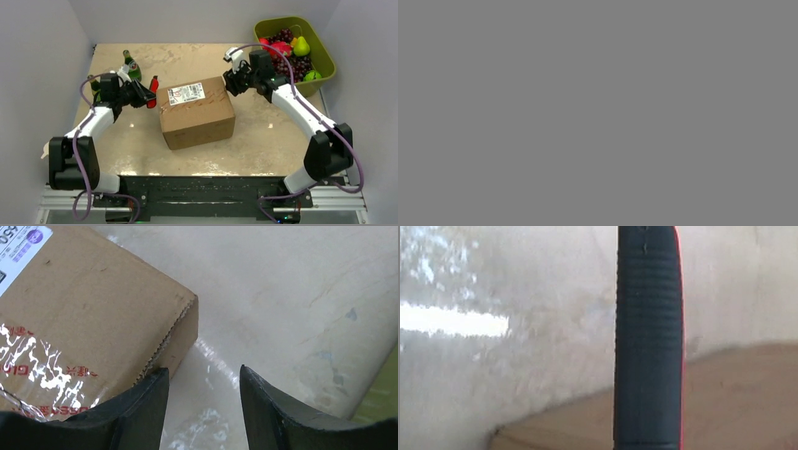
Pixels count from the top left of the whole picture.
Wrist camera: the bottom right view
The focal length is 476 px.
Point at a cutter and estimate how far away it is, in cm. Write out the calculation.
Pixel: (647, 341)
Edge pixels: (614, 407), (682, 408)
Size in the image = √((682 - 614)² + (408 - 407)²) = 68 px
Real size ≈ 1.7 cm
Distance from the camera = focal length × real size / size in the image = 476 × 1.7 / 68 = 11.9 cm
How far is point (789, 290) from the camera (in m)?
0.488
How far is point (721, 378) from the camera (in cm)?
29.5
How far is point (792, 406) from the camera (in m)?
0.217
